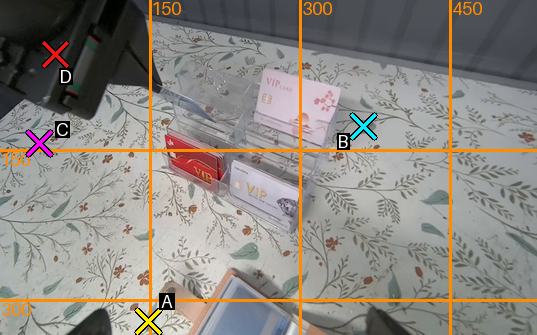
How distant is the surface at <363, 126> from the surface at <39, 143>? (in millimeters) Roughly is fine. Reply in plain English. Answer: About 528 mm.
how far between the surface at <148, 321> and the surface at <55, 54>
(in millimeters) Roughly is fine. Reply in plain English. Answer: They're about 251 mm apart.
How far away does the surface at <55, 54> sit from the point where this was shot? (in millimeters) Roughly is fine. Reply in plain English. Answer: 120 mm from the camera.
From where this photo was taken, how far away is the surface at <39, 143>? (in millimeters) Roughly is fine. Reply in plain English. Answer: Somewhere near 408 mm.
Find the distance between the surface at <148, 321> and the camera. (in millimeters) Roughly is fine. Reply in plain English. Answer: The depth is 259 mm.
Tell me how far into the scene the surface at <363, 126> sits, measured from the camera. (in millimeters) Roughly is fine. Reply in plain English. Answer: I'd estimate 382 mm.
